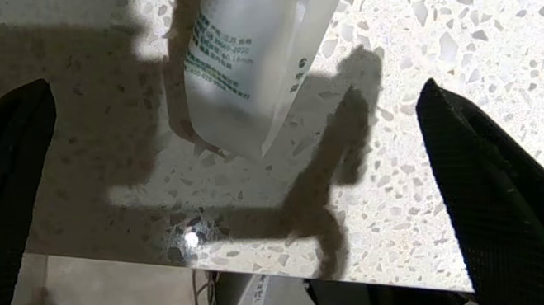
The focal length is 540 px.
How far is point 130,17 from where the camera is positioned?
0.458ft

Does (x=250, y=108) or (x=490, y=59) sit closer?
(x=250, y=108)

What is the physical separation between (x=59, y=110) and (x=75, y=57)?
0.054ft

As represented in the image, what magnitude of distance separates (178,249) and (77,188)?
38mm

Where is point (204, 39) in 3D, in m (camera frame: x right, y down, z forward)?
(-0.015, -0.025, 0.115)

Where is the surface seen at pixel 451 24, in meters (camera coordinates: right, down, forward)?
(0.049, -0.037, 0.159)

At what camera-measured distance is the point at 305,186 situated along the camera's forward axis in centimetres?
17.1

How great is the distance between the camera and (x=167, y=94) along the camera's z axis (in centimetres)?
15.0

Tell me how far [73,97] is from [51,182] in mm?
28

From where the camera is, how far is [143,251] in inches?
6.66

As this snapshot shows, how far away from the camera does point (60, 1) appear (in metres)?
0.134

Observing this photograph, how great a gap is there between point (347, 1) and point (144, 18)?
5.6cm

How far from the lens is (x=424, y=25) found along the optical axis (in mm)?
158

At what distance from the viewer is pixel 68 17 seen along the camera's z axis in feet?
0.447

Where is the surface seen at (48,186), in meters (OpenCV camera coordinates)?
(-0.067, 0.010, 0.153)

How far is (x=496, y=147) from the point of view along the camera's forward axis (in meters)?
0.113

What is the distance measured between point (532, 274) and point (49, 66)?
12.0cm

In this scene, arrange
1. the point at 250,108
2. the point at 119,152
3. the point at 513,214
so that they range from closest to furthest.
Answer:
the point at 513,214, the point at 250,108, the point at 119,152

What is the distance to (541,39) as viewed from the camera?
0.166m

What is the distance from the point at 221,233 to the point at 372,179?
50 millimetres

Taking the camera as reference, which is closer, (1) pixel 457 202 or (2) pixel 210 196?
(1) pixel 457 202

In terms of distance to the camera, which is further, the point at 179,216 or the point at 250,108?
the point at 179,216

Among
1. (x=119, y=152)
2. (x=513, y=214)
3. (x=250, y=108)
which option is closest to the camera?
(x=513, y=214)
